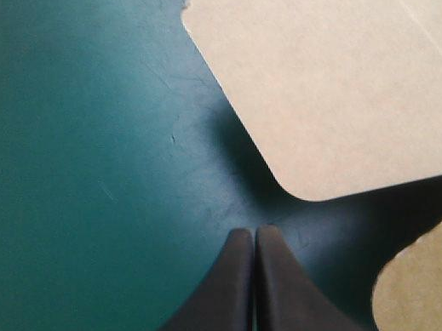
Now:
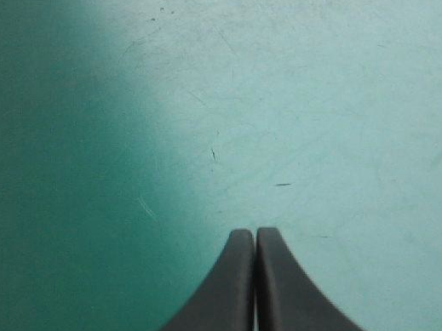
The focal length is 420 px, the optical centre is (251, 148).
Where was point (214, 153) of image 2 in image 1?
[174, 137]
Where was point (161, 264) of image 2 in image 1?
[124, 243]
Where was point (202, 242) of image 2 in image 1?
[161, 224]
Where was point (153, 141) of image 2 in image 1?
[114, 122]
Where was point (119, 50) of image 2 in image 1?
[75, 13]
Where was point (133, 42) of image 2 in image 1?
[89, 4]
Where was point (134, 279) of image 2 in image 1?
[100, 256]
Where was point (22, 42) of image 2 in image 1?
out of view
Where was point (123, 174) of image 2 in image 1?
[86, 154]
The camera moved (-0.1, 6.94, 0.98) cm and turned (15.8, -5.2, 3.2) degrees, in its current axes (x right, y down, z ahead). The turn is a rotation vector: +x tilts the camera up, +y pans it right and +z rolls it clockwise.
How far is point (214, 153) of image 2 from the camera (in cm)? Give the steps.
Match in image 1: (174, 137)
Lens distortion: small
Without the rotation = (174, 137) rotated by (-15.8, 5.2, -3.2) degrees = (214, 258)
Shift in y = 258 - 153 = 105 px
Pixels from centre = 258 - 148 = 110 px
Depth = (focal length * move down - pixels from centre * move ahead) / shift = (420 * 6.94 - 110 * 0.98) / 105 = (2914.8 - 107.8) / 105 = 2807 / 105 = 26.7 cm
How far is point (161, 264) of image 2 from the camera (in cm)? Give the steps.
Match in image 1: (124, 243)
Lens distortion: small
Without the rotation = (124, 243) rotated by (-15.8, 5.2, -3.2) degrees = (163, 379)
Shift in y = 379 - 264 = 115 px
Pixels from centre = 379 - 148 = 231 px
Depth = (focal length * move down - pixels from centre * move ahead) / shift = (420 * 6.94 - 231 * 0.98) / 115 = (2914.8 - 226.38) / 115 = 2688.42 / 115 = 23.4 cm
